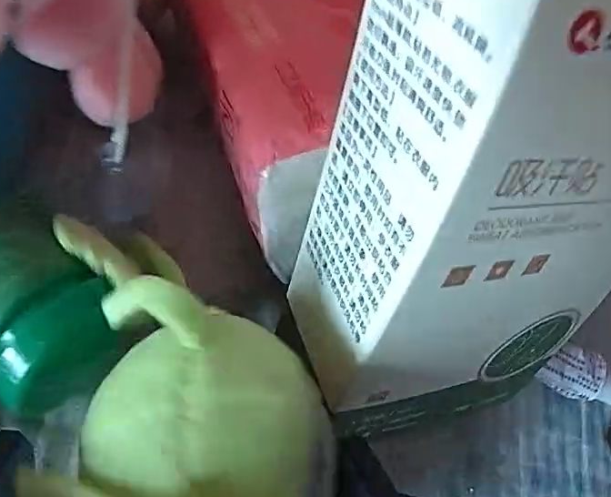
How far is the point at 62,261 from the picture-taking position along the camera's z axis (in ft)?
0.328

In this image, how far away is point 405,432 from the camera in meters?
0.131

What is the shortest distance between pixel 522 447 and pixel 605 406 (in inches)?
1.63

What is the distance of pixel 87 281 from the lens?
99mm

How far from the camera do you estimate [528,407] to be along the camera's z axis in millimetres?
146

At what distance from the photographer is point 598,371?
0.161 meters

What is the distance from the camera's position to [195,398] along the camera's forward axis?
0.088 meters

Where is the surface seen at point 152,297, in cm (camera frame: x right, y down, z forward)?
(-2.6, 0.8, 9.2)

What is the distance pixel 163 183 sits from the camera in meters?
0.144

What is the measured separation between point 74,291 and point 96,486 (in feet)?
0.119

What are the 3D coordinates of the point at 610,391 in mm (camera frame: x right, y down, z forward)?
(102, 42, 159)

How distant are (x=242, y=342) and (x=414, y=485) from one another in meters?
0.061

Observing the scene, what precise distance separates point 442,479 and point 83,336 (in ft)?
0.299

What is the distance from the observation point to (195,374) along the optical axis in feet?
0.295

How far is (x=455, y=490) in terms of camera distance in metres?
0.127

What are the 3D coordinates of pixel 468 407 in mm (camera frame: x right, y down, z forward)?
(43, 39, 136)
